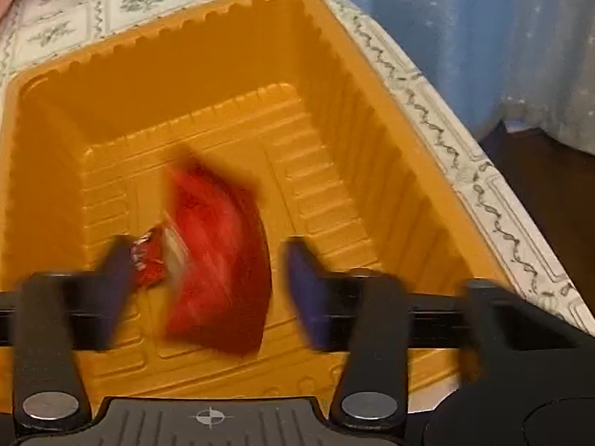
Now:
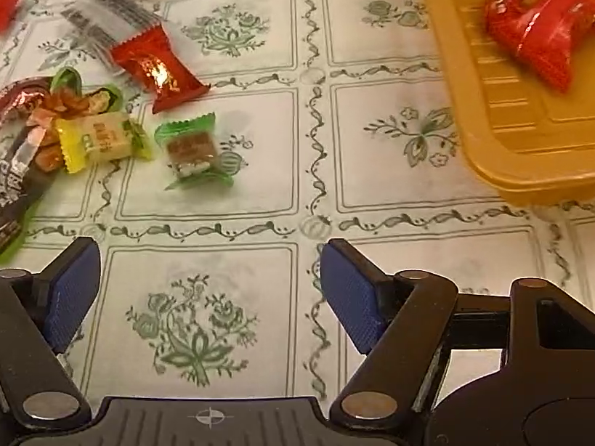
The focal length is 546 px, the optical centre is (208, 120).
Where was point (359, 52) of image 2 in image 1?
hidden
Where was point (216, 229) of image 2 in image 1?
out of view
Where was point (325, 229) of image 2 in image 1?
out of view
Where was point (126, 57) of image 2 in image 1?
out of view
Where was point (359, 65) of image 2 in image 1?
hidden
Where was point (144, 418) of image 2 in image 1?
on the gripper
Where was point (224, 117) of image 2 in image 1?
out of view
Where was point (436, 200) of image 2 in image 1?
out of view
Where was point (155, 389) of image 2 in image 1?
out of view
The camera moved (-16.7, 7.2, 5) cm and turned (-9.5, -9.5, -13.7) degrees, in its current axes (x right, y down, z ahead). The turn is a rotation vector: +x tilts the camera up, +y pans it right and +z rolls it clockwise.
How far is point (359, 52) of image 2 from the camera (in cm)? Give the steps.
Same point in image 1: hidden, so can't triangulate
Depth ~ 28.0 cm
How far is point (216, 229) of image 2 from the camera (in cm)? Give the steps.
Same point in image 1: out of view, so can't triangulate
Depth ~ 23.2 cm
